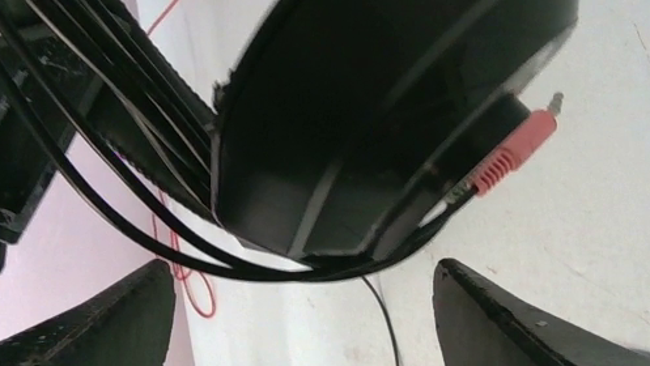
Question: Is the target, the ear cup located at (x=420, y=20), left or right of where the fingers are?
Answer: Easy: right.

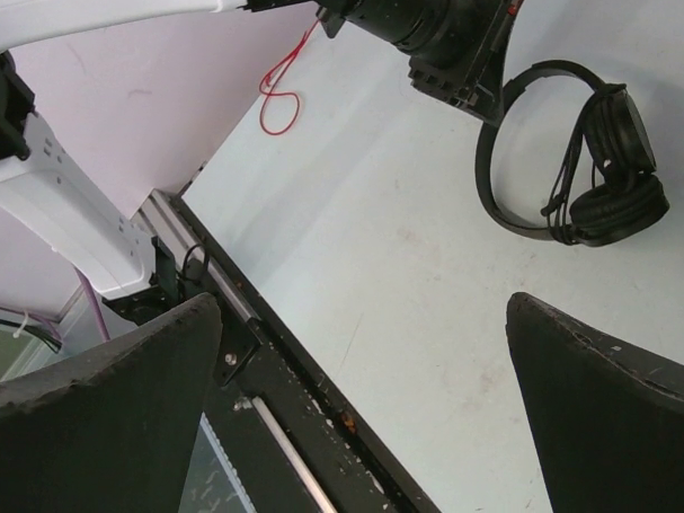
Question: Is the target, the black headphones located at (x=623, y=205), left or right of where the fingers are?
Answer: Easy: right.

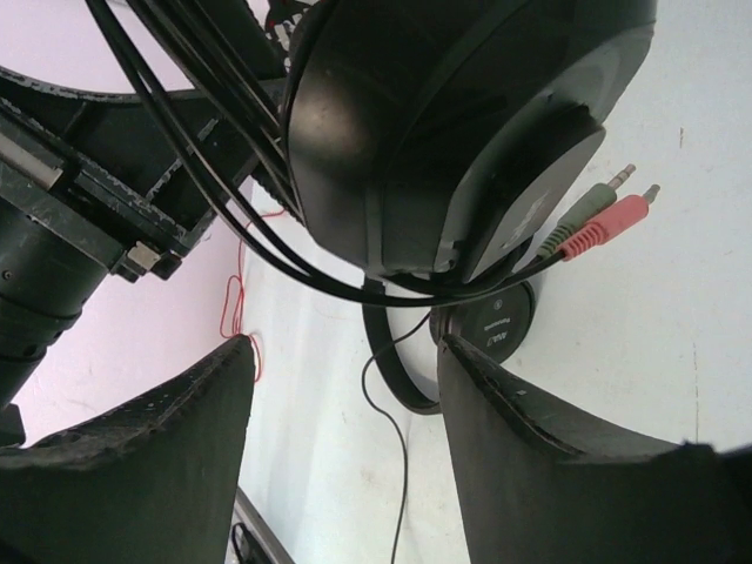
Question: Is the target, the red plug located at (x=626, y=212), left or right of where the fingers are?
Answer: Easy: right.

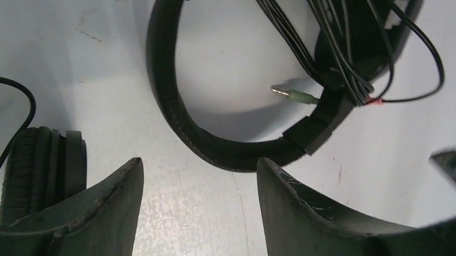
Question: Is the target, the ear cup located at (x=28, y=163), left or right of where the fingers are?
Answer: Easy: left.

